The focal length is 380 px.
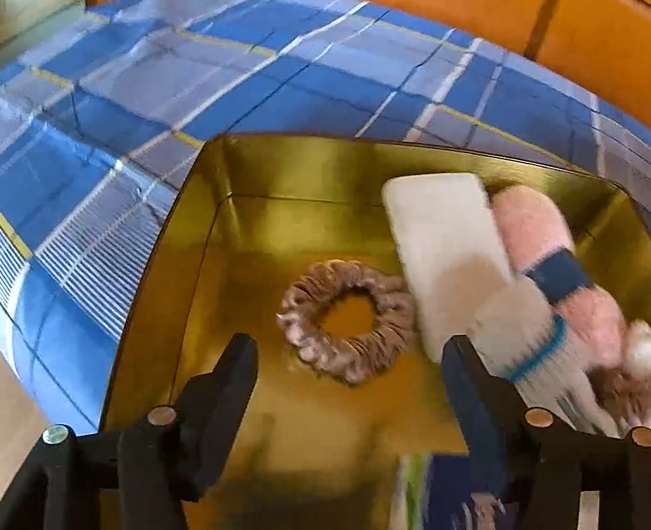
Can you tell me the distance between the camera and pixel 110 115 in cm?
29.1

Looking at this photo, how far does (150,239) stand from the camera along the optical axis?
221 mm

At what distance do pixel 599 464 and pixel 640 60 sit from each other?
0.544m

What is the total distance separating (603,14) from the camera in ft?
1.024

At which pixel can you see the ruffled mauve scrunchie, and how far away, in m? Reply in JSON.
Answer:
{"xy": [348, 323], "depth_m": 0.199}

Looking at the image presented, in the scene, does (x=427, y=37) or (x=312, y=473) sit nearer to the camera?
(x=312, y=473)

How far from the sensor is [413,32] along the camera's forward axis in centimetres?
40.9

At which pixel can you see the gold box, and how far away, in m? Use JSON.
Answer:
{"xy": [204, 241], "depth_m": 0.210}

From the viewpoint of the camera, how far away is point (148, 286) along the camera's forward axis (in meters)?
0.150

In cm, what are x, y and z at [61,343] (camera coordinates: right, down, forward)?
(-15.8, 4.9, 18.5)

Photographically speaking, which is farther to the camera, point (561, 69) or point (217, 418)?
point (561, 69)

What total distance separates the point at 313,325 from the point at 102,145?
23.6cm

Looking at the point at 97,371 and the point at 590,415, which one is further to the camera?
the point at 97,371

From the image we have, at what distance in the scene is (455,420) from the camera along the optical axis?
0.172 meters

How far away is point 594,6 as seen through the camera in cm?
31.2

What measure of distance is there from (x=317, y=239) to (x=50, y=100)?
35.0 centimetres

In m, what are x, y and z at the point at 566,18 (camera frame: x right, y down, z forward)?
(0.314, -0.321, 0.349)

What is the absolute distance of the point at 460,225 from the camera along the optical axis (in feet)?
0.630

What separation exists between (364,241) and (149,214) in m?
0.140
